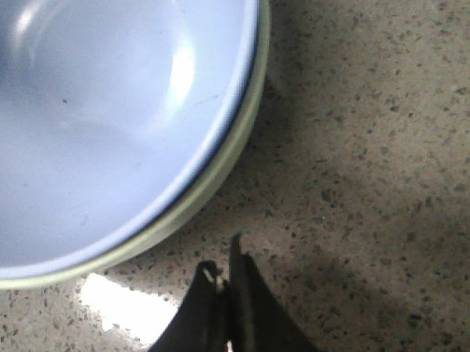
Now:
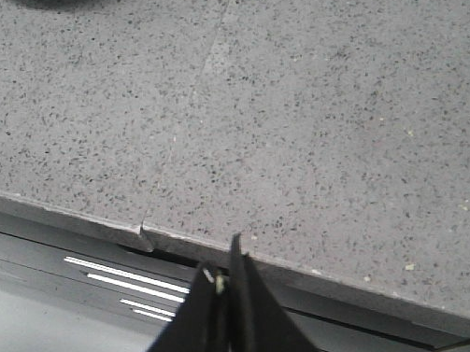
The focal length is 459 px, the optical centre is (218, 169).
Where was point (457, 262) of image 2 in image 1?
out of view
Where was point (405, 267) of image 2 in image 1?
out of view
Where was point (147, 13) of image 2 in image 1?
hidden
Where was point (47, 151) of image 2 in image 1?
out of view
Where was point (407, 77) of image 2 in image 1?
out of view
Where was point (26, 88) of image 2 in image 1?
out of view
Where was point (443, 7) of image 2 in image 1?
out of view
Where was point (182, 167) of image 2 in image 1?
out of view
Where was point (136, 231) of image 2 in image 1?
out of view
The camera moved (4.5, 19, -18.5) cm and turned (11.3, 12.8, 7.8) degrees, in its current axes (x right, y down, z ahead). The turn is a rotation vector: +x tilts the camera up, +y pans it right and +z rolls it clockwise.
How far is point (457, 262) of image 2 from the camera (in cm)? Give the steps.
Same point in image 1: out of view, so can't triangulate
Depth ~ 23.4 cm
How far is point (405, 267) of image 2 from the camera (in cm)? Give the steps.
Same point in image 1: out of view, so can't triangulate
Depth ~ 23.5 cm
